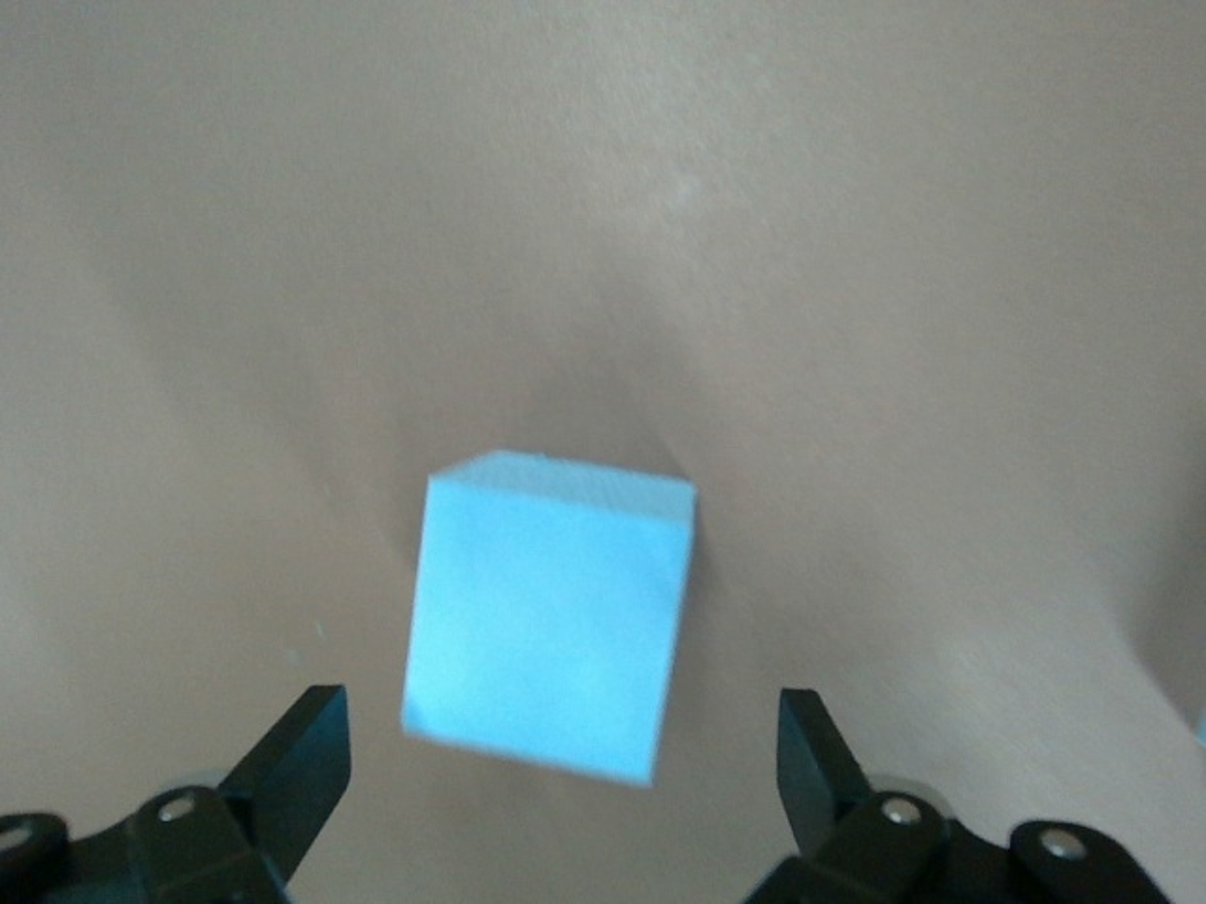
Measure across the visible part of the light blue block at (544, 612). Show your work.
Physical size ≈ 5.9 cm
Edge pixels: (416, 591), (675, 634)
Size in pixels = sqrt((675 - 416)^2 + (634 - 591)^2) = 263 px
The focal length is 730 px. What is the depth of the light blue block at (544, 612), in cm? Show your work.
Depth = focal length * physical size / size in pixels = 730 * 5.9 / 263 = 16.4 cm
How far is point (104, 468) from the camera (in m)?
0.237
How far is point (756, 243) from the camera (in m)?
0.204
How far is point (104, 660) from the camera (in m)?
0.246
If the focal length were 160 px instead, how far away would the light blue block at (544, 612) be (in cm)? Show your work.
Depth = focal length * physical size / size in pixels = 160 * 5.9 / 263 = 3.6 cm
